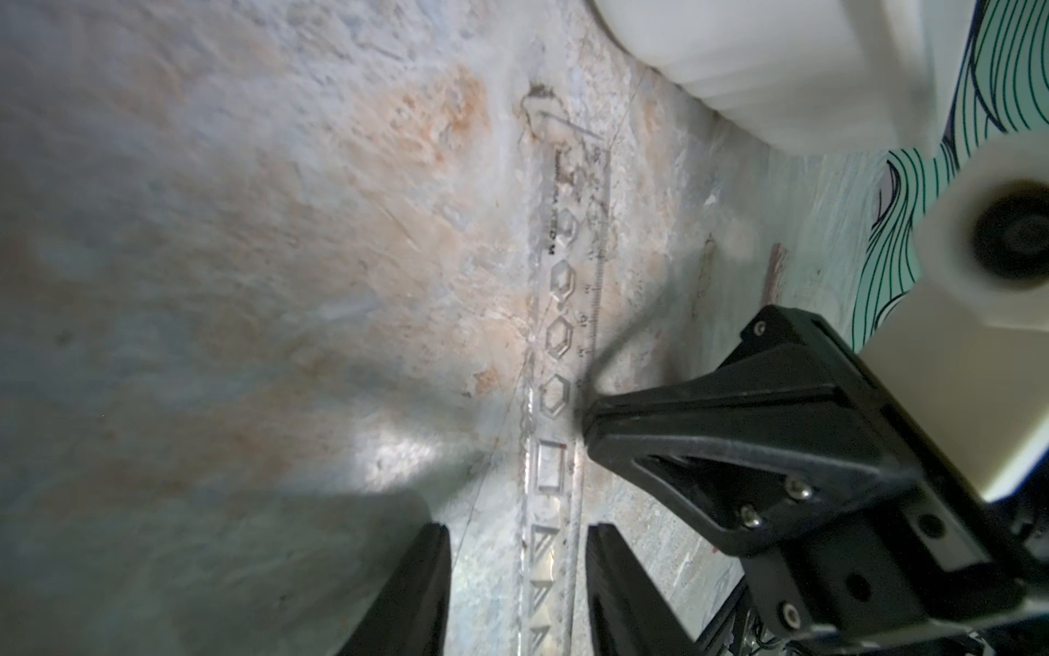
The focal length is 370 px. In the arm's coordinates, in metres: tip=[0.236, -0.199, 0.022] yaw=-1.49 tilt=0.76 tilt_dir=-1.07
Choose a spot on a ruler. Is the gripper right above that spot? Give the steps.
Ruler: pixel (570, 224)
Where the gripper would land: (480, 510)
Gap right in the picture: about 0.033 m
Gap up in the picture: about 0.078 m
Picture right, in the arm's axes = (cos(yaw), sin(yaw)) = (cos(-1.49), sin(-1.49)) = (0.081, -0.997)
Picture up, in the arm's axes = (-sin(yaw), cos(yaw)) = (0.997, 0.081)
Move = gap right * picture right + gap up * picture up = 0.033 * (0.081, -0.997) + 0.078 * (0.997, 0.081) = (0.080, -0.027) m
Target = tip + move = (0.236, -0.199) + (0.080, -0.027) = (0.316, -0.226) m
Distance to move = sqrt(0.080^2 + (-0.027)^2) = 0.084 m
Lined up (within 0.02 m)? 0.084 >= 0.02, so no
